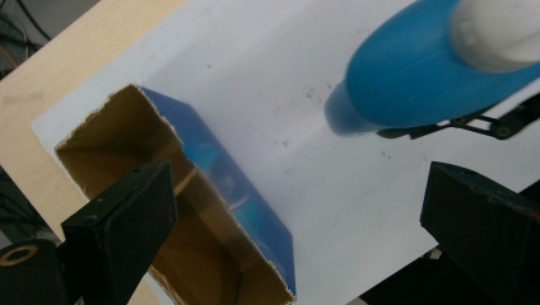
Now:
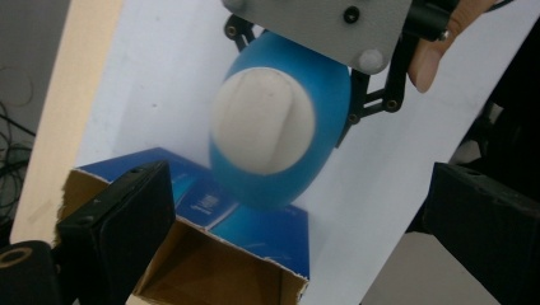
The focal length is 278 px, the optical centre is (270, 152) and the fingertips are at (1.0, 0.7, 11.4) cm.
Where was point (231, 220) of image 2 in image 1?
[245, 210]
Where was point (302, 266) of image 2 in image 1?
[291, 283]
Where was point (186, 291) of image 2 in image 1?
[166, 258]
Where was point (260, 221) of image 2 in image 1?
[264, 224]
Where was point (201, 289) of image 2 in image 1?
[180, 262]
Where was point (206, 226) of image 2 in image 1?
[230, 206]
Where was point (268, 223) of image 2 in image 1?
[269, 229]
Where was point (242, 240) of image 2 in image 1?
[253, 235]
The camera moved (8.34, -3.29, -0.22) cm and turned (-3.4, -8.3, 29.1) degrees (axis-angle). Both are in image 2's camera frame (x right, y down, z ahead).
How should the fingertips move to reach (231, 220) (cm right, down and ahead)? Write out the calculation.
Match in image 1: (245, 210)
Lens distortion: small
With the camera's turn undone = (245, 210) rotated by (3.4, 8.3, -29.1) degrees = (311, 189)
Parallax in x = 311 − 231 = 80 px
Pixels from centre = 311 − 270 = 41 px
Depth = (focal length × move right − pixels from centre × move ahead) ÷ parallax = (278 × 8.34 − 41 × (-0.22)) ÷ 80 = (2318.52 − (-9.02)) ÷ 80 = 2327.54 ÷ 80 = 29.1 cm
Right of the camera = (x − centre x) × depth ÷ focal length = (231 − 270) × 29.1 ÷ 278 = -4.1 cm
Down from the camera = (y − centre y) × depth ÷ focal length = (220 − 152) × 29.1 ÷ 278 = 7.1 cm
From the fingertips = (right, down, depth) − fingertips = (-4.1, 7.1, 29.1) − (1.0, 0.7, 11.4) = (-5.1, 6.4, 17.7) cm
Is that point where the fingertips would close? no
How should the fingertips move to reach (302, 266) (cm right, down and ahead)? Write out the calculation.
Match in image 1: (291, 283)
Lens distortion: small
With the camera's turn undone = (291, 283) rotated by (3.4, 8.3, -29.1) degrees = (388, 232)
Parallax in x = 388 − 302 = 86 px
Pixels from centre = 388 − 270 = 118 px
Depth = (focal length × move right − pixels from centre × move ahead) ÷ parallax = (278 × 8.34 − 118 × (-0.22)) ÷ 86 = (2318.52 − (-25.96)) ÷ 86 = 2344.48 ÷ 86 = 27.3 cm
Right of the camera = (x − centre x) × depth ÷ focal length = (302 − 270) × 27.3 ÷ 278 = 3.1 cm
Down from the camera = (y − centre y) × depth ÷ focal length = (266 − 152) × 27.3 ÷ 278 = 11.2 cm
From the fingertips = (right, down, depth) − fingertips = (3.1, 11.2, 27.3) − (1.0, 0.7, 11.4) = (2.1, 10.5, 15.9) cm
Is that point where the fingertips would close? no
